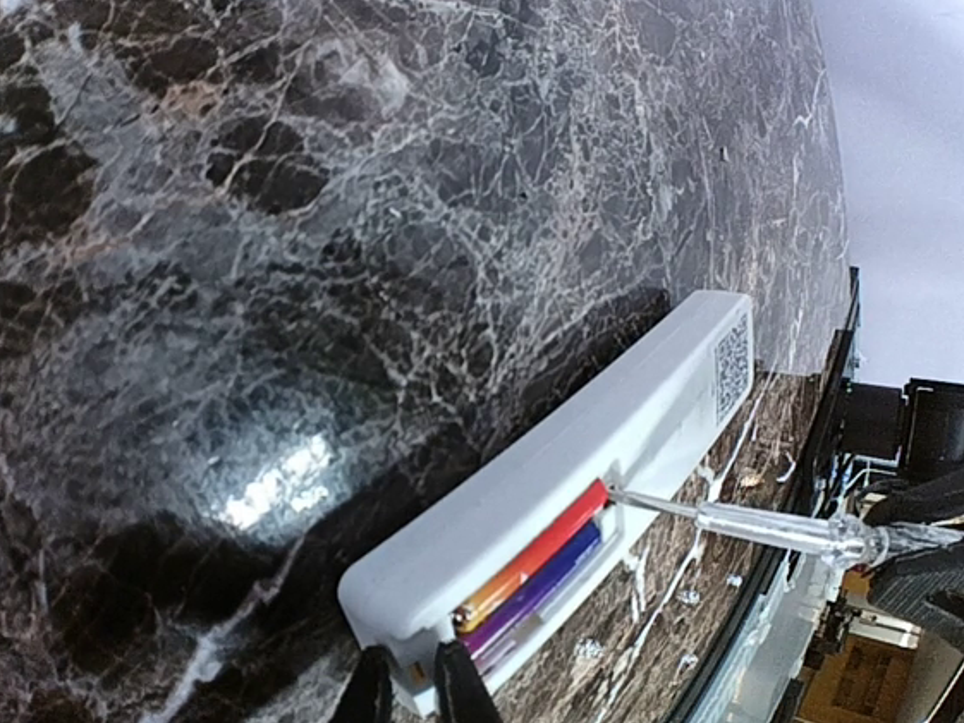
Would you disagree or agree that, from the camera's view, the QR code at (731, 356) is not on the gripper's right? disagree
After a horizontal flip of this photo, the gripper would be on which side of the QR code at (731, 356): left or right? right
